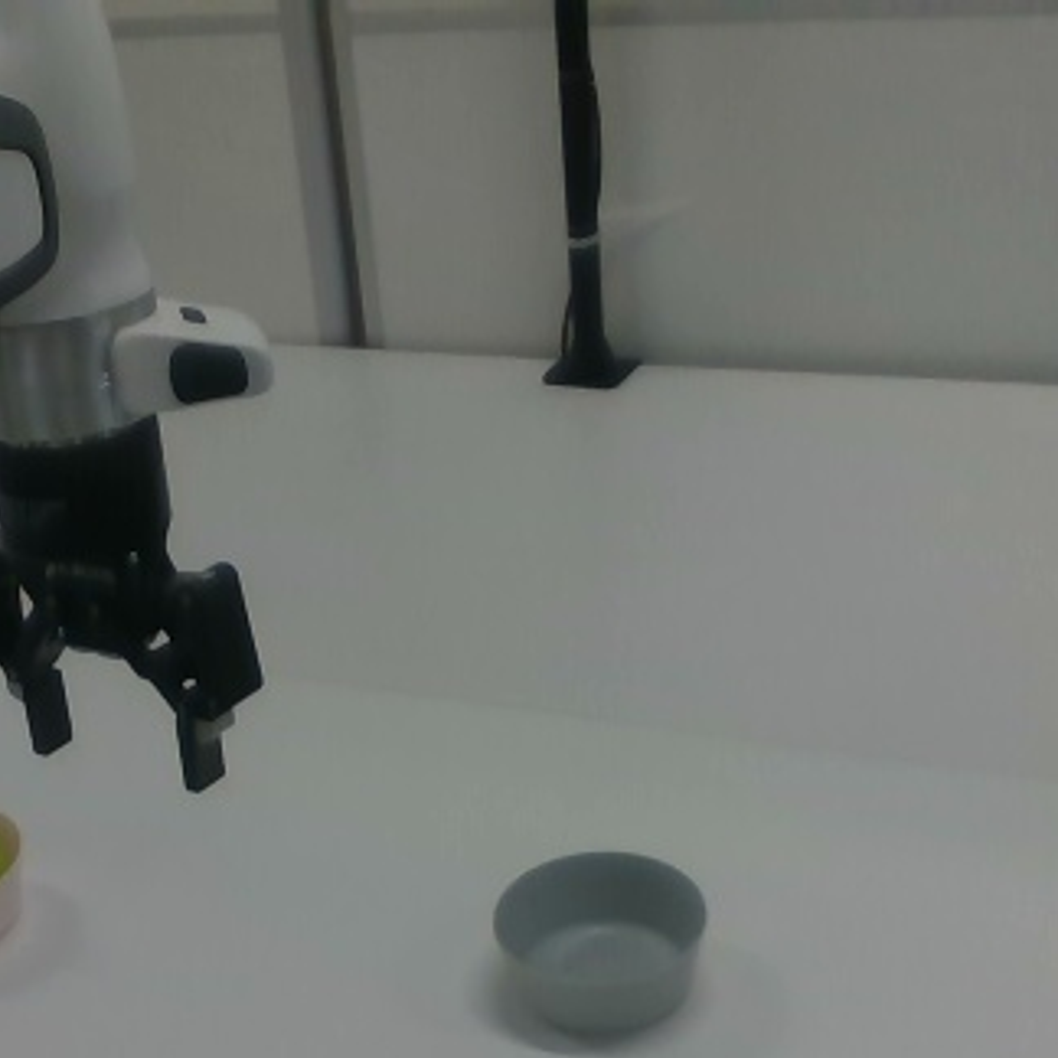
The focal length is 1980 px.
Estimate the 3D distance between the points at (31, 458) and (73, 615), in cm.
8.3
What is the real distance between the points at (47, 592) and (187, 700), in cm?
7.8
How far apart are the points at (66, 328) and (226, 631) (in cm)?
14.3
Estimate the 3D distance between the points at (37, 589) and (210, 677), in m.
0.10
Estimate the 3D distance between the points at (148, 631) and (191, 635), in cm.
3.1
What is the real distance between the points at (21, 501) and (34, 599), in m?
0.06
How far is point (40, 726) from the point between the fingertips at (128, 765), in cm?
4.7
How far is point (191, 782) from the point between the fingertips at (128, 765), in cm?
4.8
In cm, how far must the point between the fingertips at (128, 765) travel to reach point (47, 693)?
5.3
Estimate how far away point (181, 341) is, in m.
0.80
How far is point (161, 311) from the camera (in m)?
0.81
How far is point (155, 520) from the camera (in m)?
0.84
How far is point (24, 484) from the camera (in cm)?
81.4
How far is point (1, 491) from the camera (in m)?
0.82
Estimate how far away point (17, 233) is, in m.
0.72
